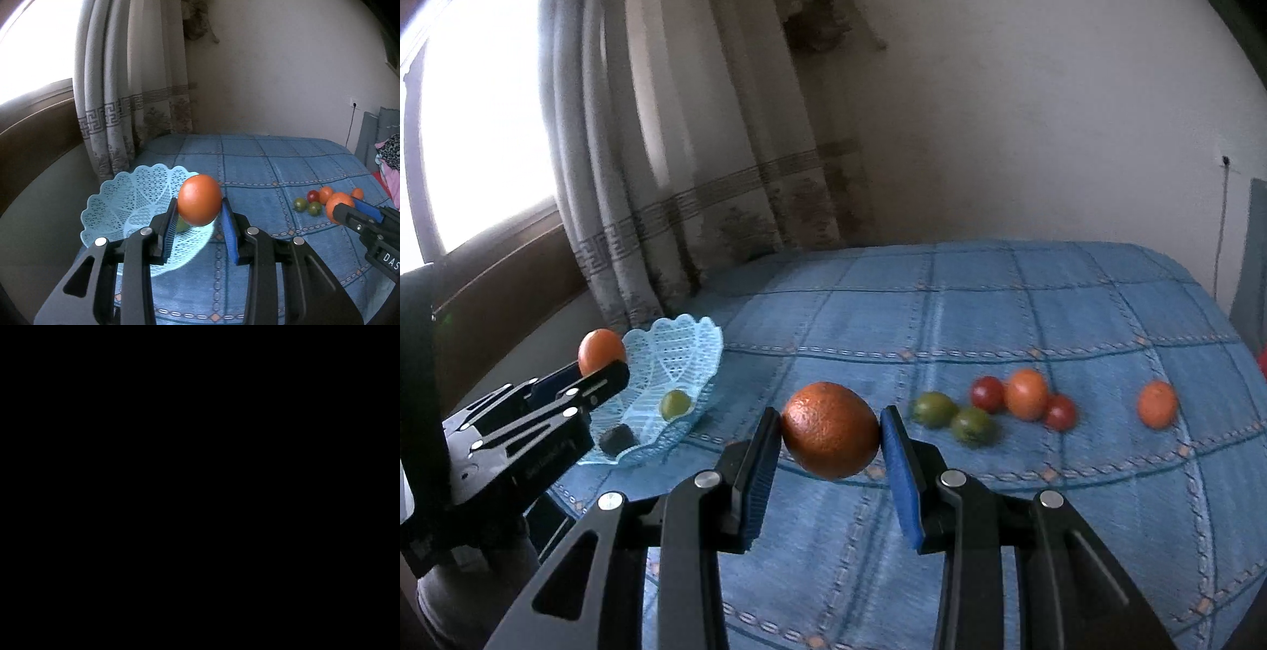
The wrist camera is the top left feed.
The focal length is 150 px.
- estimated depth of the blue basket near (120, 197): 26.5 cm
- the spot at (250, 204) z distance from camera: 27.6 cm
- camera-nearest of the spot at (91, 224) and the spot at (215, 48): The spot at (91, 224)
